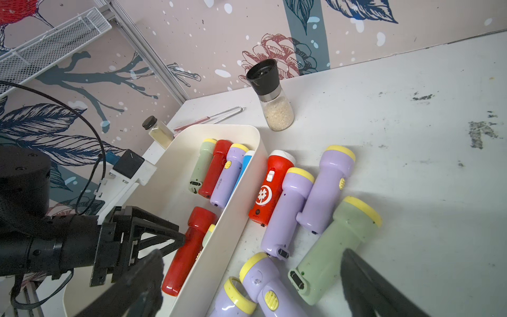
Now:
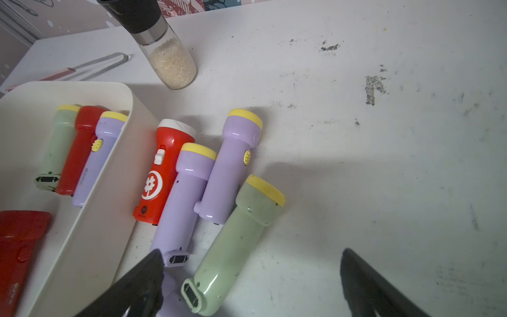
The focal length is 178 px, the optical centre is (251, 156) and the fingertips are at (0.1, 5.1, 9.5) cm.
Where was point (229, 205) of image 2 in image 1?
[326, 219]
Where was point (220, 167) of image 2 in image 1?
[318, 188]
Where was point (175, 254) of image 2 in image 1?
[282, 248]
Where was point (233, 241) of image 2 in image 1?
[333, 246]
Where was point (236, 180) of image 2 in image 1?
[333, 200]
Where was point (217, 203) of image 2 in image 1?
[317, 215]
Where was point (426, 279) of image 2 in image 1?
out of view
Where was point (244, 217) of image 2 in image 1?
[343, 228]
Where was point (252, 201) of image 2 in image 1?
[351, 215]
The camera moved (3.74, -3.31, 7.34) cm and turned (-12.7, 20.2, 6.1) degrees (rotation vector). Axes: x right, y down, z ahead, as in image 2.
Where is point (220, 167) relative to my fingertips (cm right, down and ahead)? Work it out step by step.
Match in image 1: (318, 188)
Lens distortion: small
Corrected for the turn = (318, 188) rotated by (12.7, -20.2, -6.1) degrees = (253, 144)
Shift in x = 253 - 220 = 33 px
Pixels from centre = 253 - 251 = 2 px
Depth = (focal length · move right - pixels from centre · move ahead) / shift = (178 · 3.74 - 2 · 7.34) / 33 = (665.72 - 14.68) / 33 = 651.04 / 33 = 19.7 cm
Right of the camera = (x - centre x) · depth / focal length = (220 - 251) · 19.7 / 178 = -3.4 cm
Down from the camera = (y - centre y) · depth / focal length = (167 - 156) · 19.7 / 178 = 1.2 cm
Offset = (right, down, depth) - fingertips = (-3.4, 1.2, 19.7) - (0.1, 5.1, 9.5) = (-3.5, -3.9, 10.2) cm
Between the fingers? no
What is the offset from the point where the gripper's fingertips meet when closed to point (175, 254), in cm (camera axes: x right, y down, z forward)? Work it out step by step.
Match in image 1: (282, 248)
Lens distortion: small
Corrected for the turn = (282, 248) rotated by (12.7, -20.2, -6.1) degrees = (225, 202)
Shift in y = 202 - 254 = -52 px
Pixels from centre = 202 - 156 = 46 px
Depth = (focal length · move down - pixels from centre · move ahead) / shift = (178 · (-3.31) - 46 · 7.34) / (-52) = (-589.18 - 337.64) / (-52) = -926.82 / (-52) = 17.8 cm
Right of the camera ≈ -7.6 cm
Down from the camera ≈ 9.1 cm
Offset = (right, down, depth) - fingertips = (-7.6, 9.1, 17.8) - (0.1, 5.1, 9.5) = (-7.7, 4.0, 8.3) cm
Between the fingers? no
